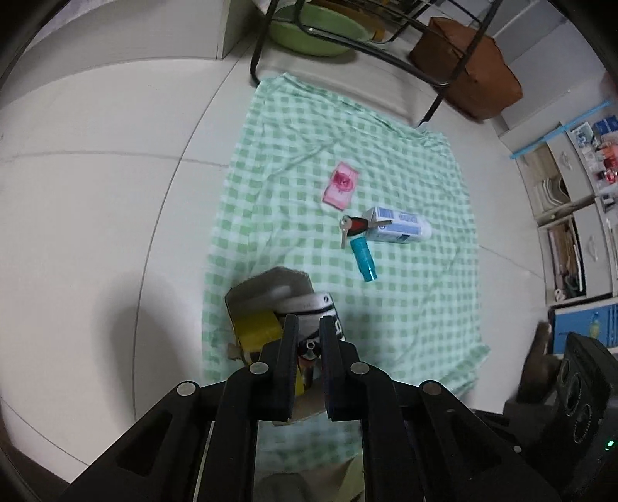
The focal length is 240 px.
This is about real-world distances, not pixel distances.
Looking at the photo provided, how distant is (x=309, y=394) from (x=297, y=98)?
50.6cm

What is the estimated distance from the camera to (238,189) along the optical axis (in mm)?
343

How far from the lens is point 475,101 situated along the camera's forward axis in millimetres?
605

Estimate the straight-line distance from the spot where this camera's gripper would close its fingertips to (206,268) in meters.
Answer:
0.227

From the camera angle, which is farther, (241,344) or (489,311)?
(489,311)

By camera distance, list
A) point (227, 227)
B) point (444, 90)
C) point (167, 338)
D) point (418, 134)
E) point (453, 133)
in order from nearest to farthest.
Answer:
1. point (167, 338)
2. point (227, 227)
3. point (444, 90)
4. point (418, 134)
5. point (453, 133)

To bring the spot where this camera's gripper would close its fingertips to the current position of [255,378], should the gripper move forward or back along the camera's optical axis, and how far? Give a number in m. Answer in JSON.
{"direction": "back", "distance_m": 0.060}

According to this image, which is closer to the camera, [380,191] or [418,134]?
[380,191]

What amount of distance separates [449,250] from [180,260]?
508 millimetres

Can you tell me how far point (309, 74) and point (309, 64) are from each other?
5.5 centimetres

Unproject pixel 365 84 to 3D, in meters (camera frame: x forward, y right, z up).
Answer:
(0.519, 0.158, 0.496)

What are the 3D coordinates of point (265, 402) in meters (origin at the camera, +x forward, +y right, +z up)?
(0.065, -0.014, -0.045)

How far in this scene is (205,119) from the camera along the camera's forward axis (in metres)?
0.352

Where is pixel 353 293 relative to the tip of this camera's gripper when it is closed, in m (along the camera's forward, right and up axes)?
(0.231, 0.070, -0.016)

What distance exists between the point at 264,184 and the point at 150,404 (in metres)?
0.378

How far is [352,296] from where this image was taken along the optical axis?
359 millimetres

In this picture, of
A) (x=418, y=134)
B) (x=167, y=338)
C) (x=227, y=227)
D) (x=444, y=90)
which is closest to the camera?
(x=167, y=338)

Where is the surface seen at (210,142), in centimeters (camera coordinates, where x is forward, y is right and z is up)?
(34.6, -16.9, 20.3)

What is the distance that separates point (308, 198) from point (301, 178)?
1.45 inches

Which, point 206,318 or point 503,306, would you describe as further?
point 503,306

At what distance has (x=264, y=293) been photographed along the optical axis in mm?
233

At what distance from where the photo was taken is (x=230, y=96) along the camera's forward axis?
0.378 metres

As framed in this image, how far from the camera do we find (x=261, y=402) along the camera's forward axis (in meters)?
0.065

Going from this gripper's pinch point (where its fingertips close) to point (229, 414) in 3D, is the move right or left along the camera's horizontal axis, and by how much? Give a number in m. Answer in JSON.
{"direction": "left", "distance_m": 0.022}

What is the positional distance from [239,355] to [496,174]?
3.376 ft

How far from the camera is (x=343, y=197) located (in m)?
0.376

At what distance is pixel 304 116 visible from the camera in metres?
0.402
